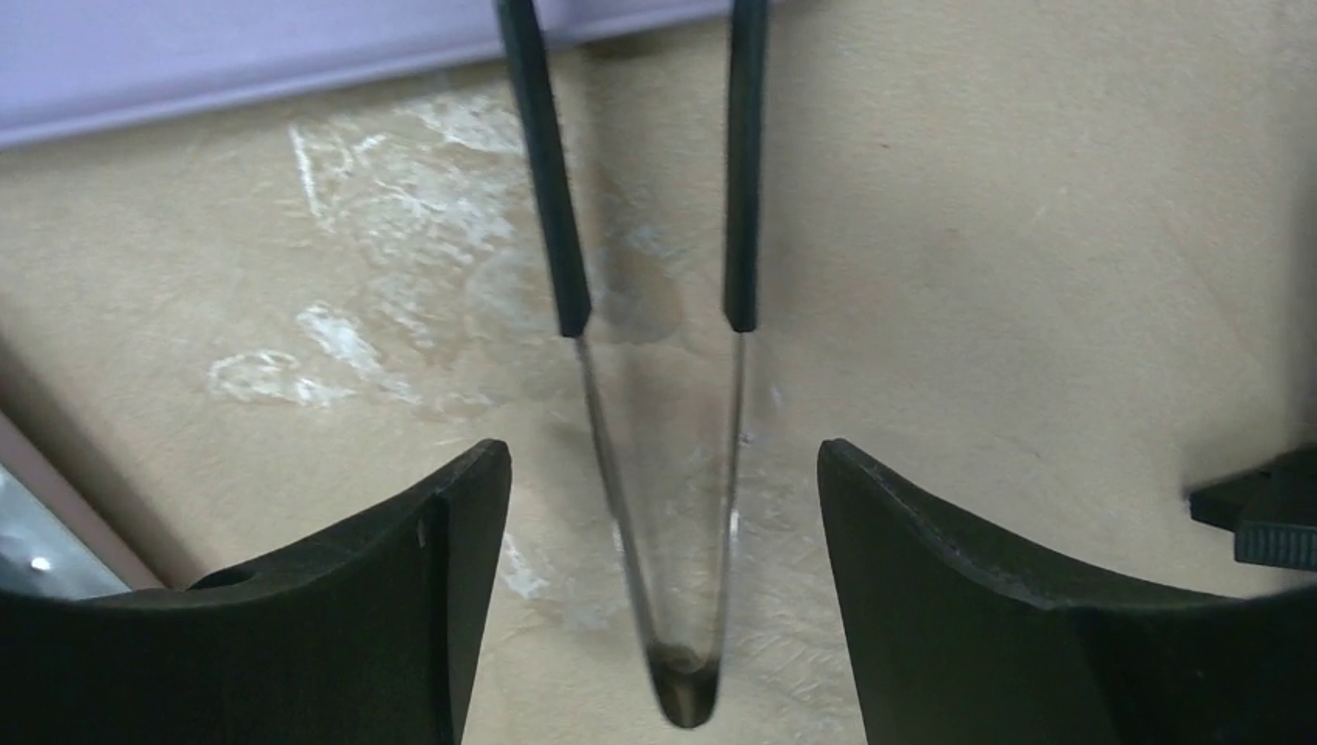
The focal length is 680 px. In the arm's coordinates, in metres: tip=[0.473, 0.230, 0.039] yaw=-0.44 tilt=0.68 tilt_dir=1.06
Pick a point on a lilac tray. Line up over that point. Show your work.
Lilac tray: at (121, 62)
Spot straight below the gripper: (660, 423)
Offset right in the image ≈ -0.112 m
Offset up in the image ≈ 0.083 m
Image right, in the arm's axes = (cos(yaw), sin(yaw)) = (cos(-0.44), sin(-0.44)) = (0.905, -0.426)
Image up, in the arm's axes = (-sin(yaw), cos(yaw)) = (0.426, 0.905)
Move = offset right × image right + offset up × image up = -0.112 × (0.905, -0.426) + 0.083 × (0.426, 0.905) = (-0.066, 0.123) m
Goal = tip + move = (0.473, 0.230) + (-0.066, 0.123) = (0.407, 0.353) m
Distance to move = √((-0.066)² + 0.123²) = 0.140 m
Lined up before the move (within 0.02 m)? 0.140 ≥ 0.02, so no
